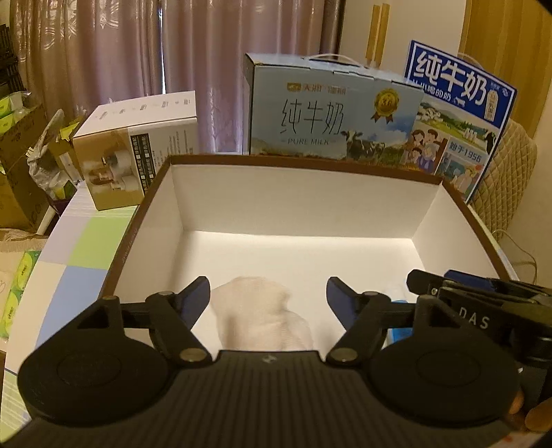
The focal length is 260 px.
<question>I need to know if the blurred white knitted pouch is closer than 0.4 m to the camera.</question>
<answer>yes</answer>
